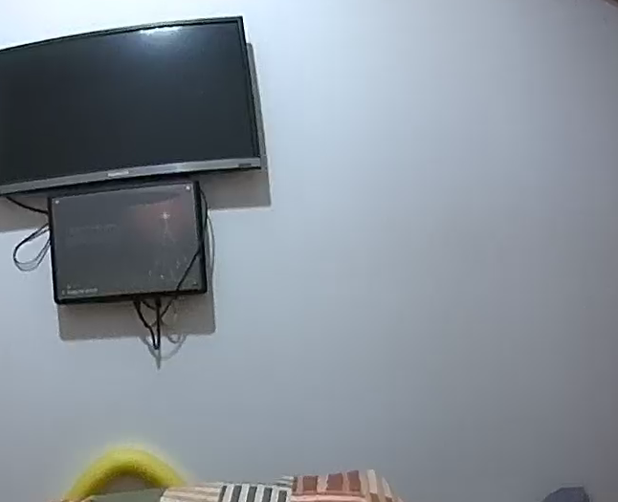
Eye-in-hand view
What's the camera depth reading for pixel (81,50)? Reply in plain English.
Around 1.50 m.
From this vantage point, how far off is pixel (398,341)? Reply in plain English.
Estimated at 1.60 m.
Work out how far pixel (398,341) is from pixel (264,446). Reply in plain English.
Around 0.46 m.
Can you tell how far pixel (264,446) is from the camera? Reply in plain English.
Around 1.52 m.
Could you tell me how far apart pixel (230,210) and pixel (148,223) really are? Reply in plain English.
About 0.23 m.
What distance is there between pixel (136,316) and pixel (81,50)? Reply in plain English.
Looks like 0.76 m.
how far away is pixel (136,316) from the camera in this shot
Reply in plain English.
Around 1.51 m.
